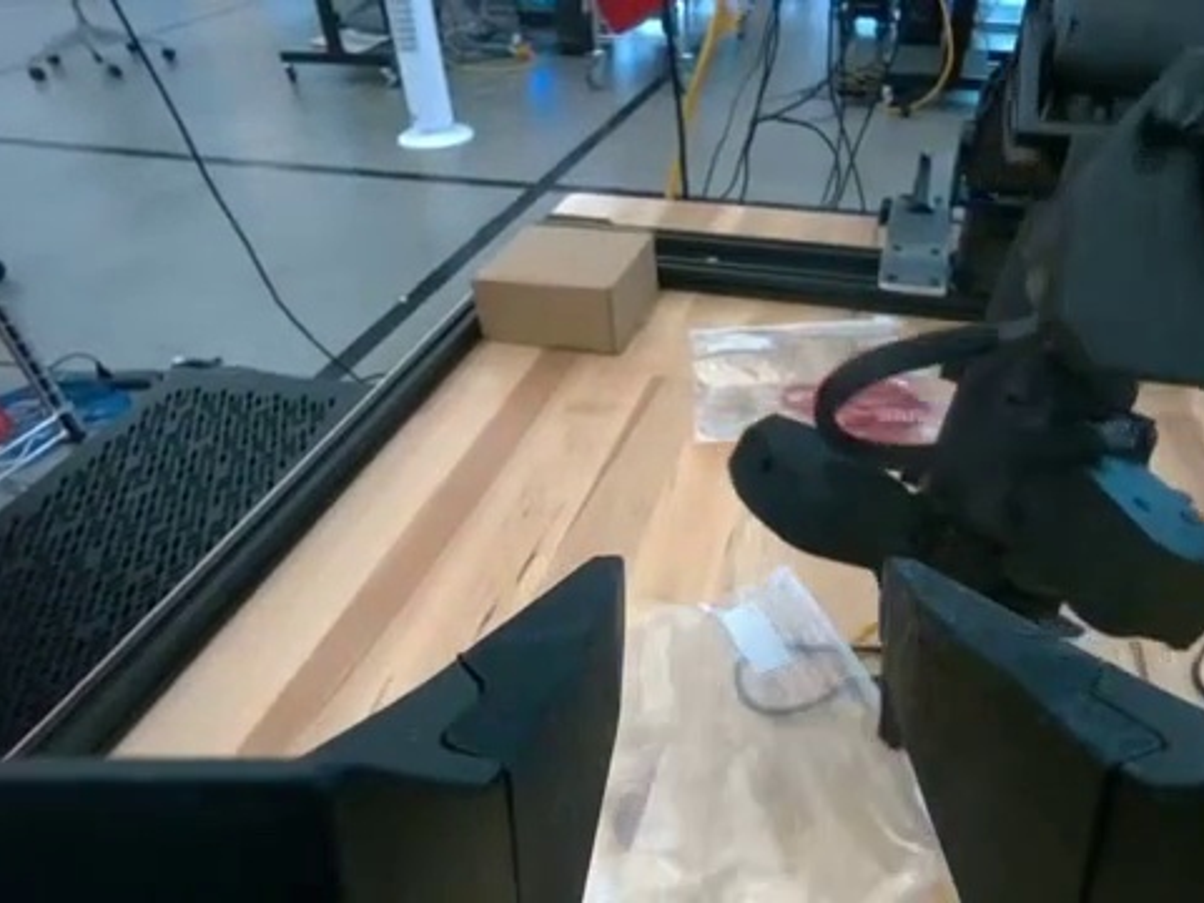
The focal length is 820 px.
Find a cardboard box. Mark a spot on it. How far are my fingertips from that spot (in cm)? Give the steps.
Where the fingertips would meet: at (759, 601), depth ≈ 11.0 cm
Cardboard box: at (565, 287), depth ≈ 56.8 cm
Forward = object depth - fingertip depth = 56.8 - 11.0 = 45.8 cm
Right of the fingertips ≈ -9.3 cm
Down from the fingertips ≈ -13.9 cm
Distance = √(forward² + right² + down²) = √(45.8² + (-9.3)² + (-13.9)²) = 48.8 cm
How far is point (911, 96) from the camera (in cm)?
379.1
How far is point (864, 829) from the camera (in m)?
0.312
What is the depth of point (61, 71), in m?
4.397
